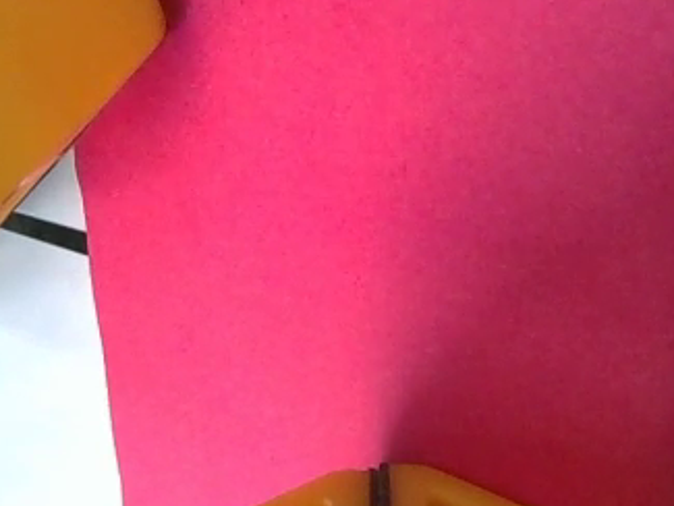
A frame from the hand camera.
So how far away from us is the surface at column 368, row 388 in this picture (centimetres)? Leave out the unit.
9.4
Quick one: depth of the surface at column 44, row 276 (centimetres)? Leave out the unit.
14.3
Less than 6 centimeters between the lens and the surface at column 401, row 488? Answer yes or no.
no
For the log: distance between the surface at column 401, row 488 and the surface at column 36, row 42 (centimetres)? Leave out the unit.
6.0
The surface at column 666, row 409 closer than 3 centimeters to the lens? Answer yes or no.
no
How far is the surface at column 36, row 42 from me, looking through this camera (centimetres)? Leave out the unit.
8.6
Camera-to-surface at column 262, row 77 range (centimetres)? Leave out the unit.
9.3
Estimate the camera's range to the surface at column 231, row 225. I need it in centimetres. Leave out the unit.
10.4
